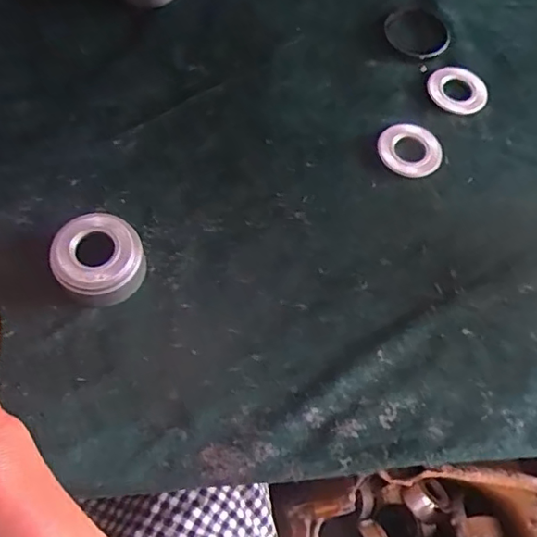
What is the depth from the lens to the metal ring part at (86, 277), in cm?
44.0
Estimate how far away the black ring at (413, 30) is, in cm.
59.5
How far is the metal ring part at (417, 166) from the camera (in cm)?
53.1
